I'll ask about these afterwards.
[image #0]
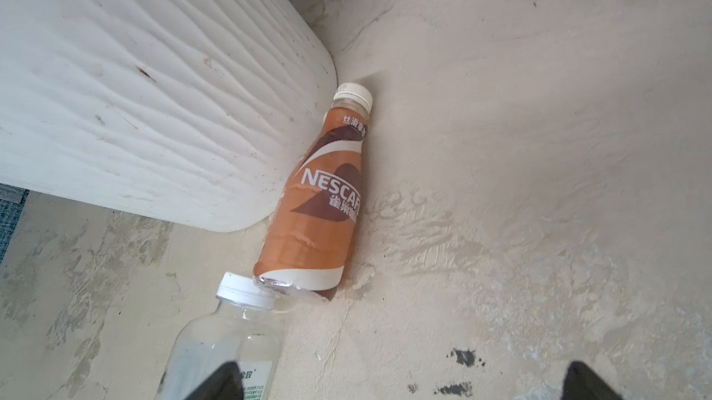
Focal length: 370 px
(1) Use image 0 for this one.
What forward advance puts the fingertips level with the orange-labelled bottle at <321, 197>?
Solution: 6.1 inches
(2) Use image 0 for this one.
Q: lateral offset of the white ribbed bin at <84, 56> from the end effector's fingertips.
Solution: Left 6.1 inches
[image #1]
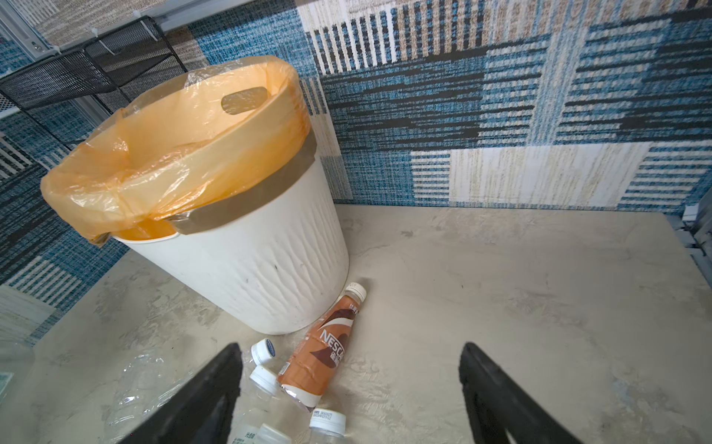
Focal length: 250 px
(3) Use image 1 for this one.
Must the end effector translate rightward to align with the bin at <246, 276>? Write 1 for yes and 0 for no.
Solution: 0
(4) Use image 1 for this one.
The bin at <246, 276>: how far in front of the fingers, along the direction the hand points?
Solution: 6.4 inches
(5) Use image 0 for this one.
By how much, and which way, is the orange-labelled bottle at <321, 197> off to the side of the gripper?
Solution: Left 2.1 inches
